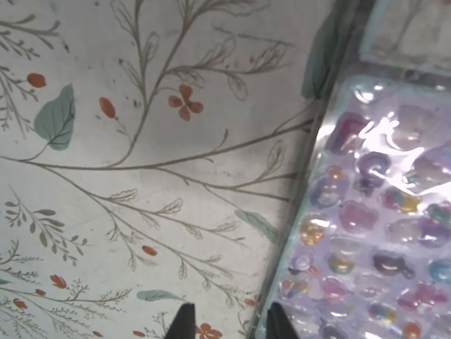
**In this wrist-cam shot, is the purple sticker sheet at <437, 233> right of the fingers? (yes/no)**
yes

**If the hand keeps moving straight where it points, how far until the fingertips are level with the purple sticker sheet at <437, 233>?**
1.7 cm

